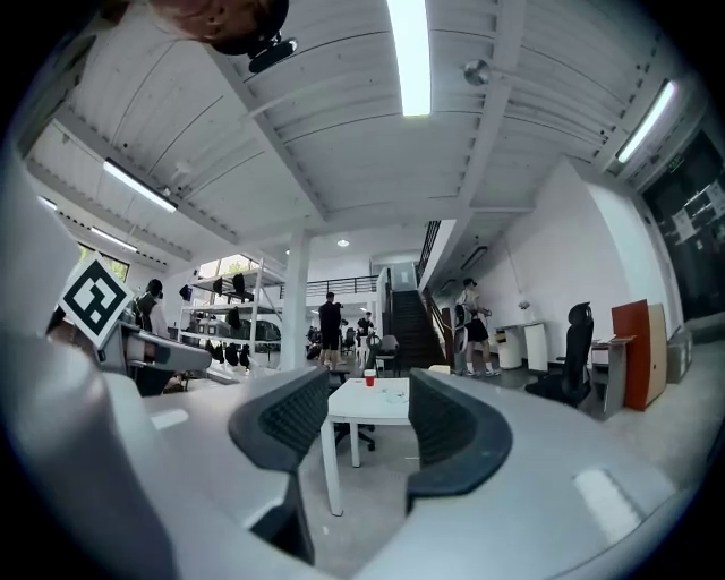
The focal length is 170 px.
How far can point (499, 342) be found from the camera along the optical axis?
253.6 centimetres

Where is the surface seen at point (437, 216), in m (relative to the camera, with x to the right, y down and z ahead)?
(0.998, -0.970, 2.214)

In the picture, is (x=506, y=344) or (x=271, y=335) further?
(x=506, y=344)

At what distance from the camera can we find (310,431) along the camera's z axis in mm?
73

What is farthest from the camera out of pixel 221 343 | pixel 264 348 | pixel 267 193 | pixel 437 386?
pixel 264 348

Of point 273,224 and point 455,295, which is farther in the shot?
point 455,295

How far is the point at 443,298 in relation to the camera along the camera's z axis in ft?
15.726

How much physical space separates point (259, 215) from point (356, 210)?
1.546 m

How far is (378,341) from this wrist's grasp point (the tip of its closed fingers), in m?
1.702

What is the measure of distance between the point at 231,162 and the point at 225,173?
21.3cm

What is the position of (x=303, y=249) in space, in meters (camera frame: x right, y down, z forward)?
(-0.933, -0.519, 2.356)

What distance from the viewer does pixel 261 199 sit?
6.626 feet

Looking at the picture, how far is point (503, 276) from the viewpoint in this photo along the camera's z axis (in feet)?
9.738

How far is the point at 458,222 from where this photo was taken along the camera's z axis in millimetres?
2312

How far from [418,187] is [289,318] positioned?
240.2cm

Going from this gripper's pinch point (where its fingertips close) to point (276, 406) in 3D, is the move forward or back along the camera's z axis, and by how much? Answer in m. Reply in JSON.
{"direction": "back", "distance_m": 0.054}

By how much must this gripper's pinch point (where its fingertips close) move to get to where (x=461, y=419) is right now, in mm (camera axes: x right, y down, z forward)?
(45, 1, -54)

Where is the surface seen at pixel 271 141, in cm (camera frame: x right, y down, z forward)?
(-87.6, -132.1, 115.0)

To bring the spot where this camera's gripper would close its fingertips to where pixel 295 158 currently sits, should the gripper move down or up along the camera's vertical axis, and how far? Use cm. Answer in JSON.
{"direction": "up", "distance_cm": 142.5}

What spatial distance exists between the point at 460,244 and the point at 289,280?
11.188 ft

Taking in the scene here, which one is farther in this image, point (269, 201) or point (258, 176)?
point (269, 201)

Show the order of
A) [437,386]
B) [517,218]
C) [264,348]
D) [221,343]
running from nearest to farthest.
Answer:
[437,386]
[221,343]
[517,218]
[264,348]

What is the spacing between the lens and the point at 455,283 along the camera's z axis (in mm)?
4732

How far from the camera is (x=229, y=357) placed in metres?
1.503

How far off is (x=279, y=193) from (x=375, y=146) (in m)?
1.373

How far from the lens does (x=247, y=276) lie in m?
1.918

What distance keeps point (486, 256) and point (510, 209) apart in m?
1.772
